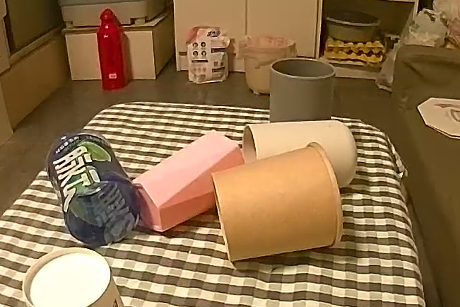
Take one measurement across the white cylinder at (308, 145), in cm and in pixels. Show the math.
Real span ~ 10.9 cm
Edges: (244, 129), (356, 158)
Span in pixels = sqrt((356 - 244)**2 + (158 - 129)**2) = 116 px
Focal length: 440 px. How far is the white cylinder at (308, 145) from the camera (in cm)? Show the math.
Depth = focal length * real span / span in pixels = 440 * 10.9 / 116 = 41.3 cm
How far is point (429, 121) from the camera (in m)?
1.001
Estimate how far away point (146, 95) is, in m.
1.913
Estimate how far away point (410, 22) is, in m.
1.889
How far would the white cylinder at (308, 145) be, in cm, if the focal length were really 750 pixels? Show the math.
Depth = focal length * real span / span in pixels = 750 * 10.9 / 116 = 70.5 cm
